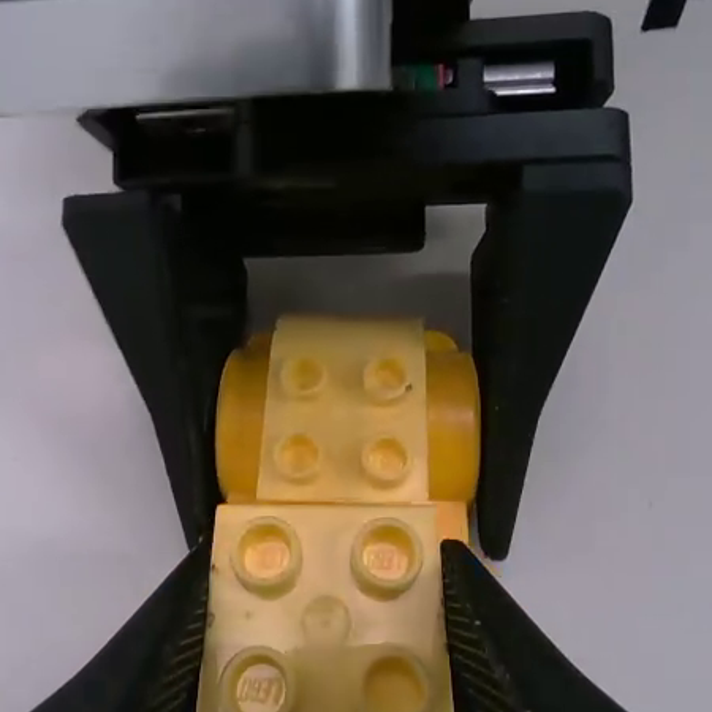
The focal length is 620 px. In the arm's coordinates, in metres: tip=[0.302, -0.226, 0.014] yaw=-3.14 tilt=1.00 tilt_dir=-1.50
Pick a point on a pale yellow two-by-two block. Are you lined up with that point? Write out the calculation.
Pale yellow two-by-two block: at (326, 622)
Going straight down, the gripper lands at: (326, 579)
Offset right in the image ≈ 0.002 m
Offset up in the image ≈ -0.007 m
Image right, in the arm's axes = (cos(yaw), sin(yaw)) = (cos(-3.14), sin(-3.14)) = (-1.000, -0.002)
Image up, in the arm's axes = (-sin(yaw), cos(yaw)) = (0.002, -1.000)
Move = offset right × image right + offset up × image up = 0.002 × (-1.000, -0.002) + (-0.007) × (0.002, -1.000) = (-0.002, 0.007) m
Goal = tip + move = (0.302, -0.226) + (-0.002, 0.007) = (0.300, -0.219) m
Distance to move = √((-0.002)² + 0.007²) = 0.007 m
Lined up (within 0.02 m)? 0.007 < 0.02, so yes
